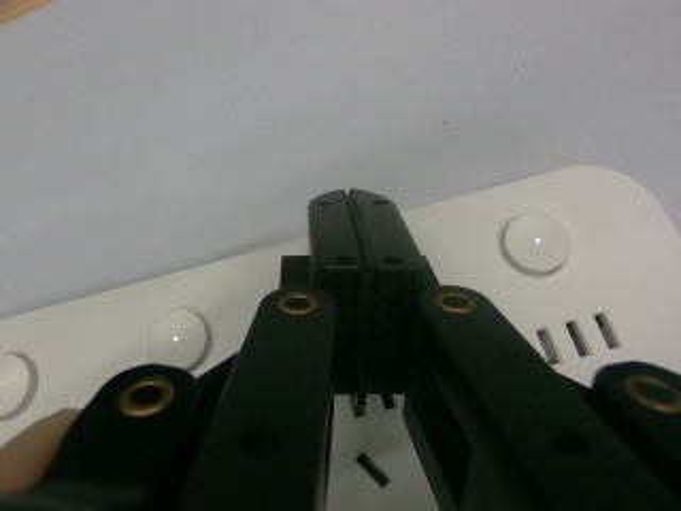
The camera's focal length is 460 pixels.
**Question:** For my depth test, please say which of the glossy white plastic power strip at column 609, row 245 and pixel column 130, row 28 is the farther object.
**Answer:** pixel column 130, row 28

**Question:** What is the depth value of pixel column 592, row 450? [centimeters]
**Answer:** 5.1

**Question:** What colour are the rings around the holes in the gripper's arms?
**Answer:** Brass or gold

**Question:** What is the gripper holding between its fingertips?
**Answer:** Nothing visible

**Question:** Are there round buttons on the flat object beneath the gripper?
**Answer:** Yes, there are round buttons on it.

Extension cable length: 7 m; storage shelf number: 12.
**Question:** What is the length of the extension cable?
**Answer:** The extension cable is 7 m long.

